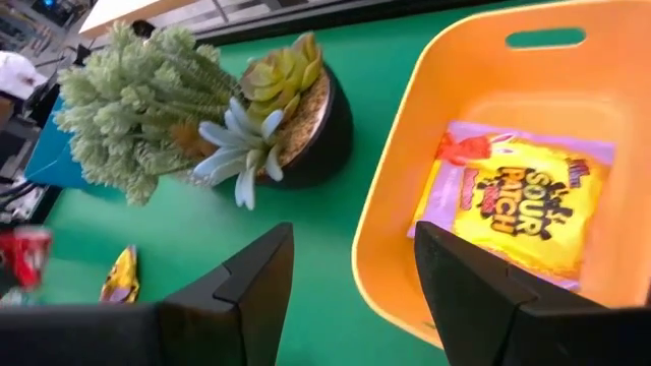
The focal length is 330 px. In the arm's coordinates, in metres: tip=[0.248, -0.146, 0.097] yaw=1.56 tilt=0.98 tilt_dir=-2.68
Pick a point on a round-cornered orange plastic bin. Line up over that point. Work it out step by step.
Round-cornered orange plastic bin: at (407, 153)
Where the gripper would land: (447, 287)
Gap right in the image ≈ 0.000 m
Gap up in the image ≈ 0.065 m
Image right, in the arm's axes = (cos(yaw), sin(yaw)) = (cos(1.56), sin(1.56)) = (0.011, 1.000)
Image up, in the arm's axes = (-sin(yaw), cos(yaw)) = (-1.000, 0.011)
Move = gap right × image right + gap up × image up = 0.000 × (0.011, 1.000) + 0.065 × (-1.000, 0.011) = (-0.065, 0.001) m
New position = tip + move = (0.248, -0.146) + (-0.065, 0.001) = (0.183, -0.145) m
Distance to move = √((-0.065)² + 0.001²) = 0.065 m
Lined up already (within 0.02 m)? 0.065 ≥ 0.02, so no
